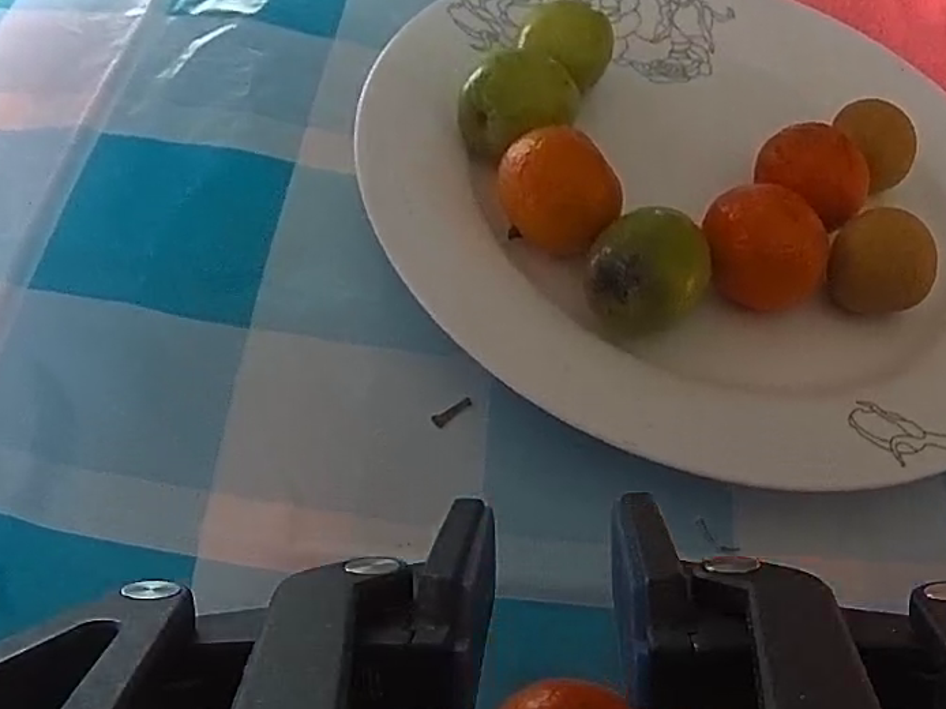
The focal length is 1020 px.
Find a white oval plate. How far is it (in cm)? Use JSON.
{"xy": [814, 396], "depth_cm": 23.6}
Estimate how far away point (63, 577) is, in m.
0.18
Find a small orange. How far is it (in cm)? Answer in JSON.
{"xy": [768, 242], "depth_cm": 24.4}
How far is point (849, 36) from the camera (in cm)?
34.3
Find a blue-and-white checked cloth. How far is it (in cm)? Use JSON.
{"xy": [79, 327], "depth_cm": 21.5}
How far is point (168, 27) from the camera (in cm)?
29.0
